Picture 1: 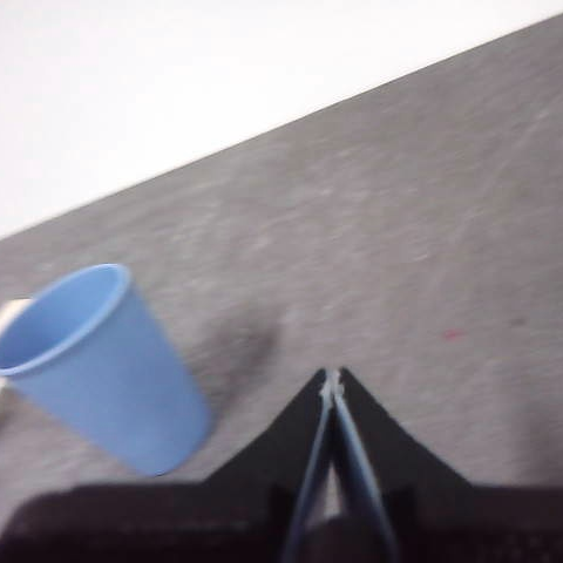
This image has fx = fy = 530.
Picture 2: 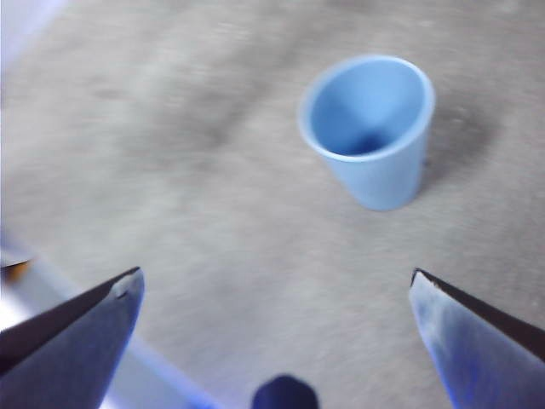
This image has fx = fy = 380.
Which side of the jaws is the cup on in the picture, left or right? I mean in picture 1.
Left

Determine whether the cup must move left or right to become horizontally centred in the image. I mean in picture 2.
Left

